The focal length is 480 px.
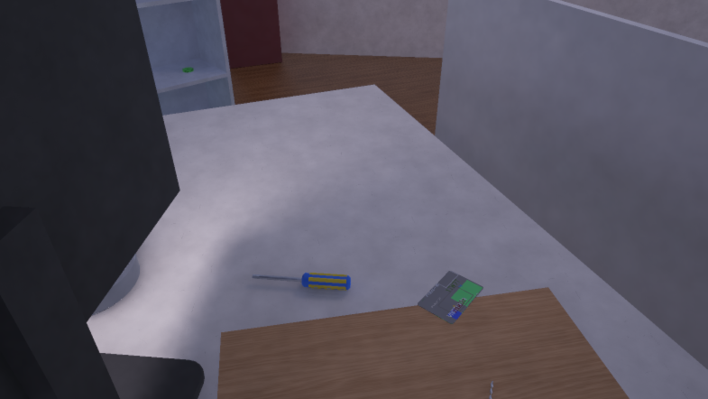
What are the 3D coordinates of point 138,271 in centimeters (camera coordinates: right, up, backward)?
(-30.6, -10.1, -68.4)

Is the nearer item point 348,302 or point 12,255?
point 12,255

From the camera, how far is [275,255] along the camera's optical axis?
728 mm

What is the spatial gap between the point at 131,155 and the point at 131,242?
9.4 centimetres

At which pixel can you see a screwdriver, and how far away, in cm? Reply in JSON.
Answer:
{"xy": [315, 280], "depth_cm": 65.8}

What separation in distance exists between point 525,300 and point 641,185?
1.195ft

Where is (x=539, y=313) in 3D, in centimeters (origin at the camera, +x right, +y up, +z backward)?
(24.1, -14.8, -63.2)

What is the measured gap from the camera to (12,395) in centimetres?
36.8

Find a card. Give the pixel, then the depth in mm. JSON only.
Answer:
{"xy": [450, 296], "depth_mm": 656}

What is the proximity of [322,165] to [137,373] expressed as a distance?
1.684 ft

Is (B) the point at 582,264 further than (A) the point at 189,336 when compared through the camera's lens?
Yes

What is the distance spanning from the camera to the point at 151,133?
55.9 cm

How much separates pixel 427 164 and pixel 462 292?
347mm

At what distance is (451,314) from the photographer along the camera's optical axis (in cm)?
63.0

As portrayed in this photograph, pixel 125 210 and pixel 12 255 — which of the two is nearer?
pixel 12 255

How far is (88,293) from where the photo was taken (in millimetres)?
456

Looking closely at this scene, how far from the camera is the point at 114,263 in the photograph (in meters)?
0.498

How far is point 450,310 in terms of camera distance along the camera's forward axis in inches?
24.99

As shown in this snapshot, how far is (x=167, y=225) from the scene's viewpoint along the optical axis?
789 mm
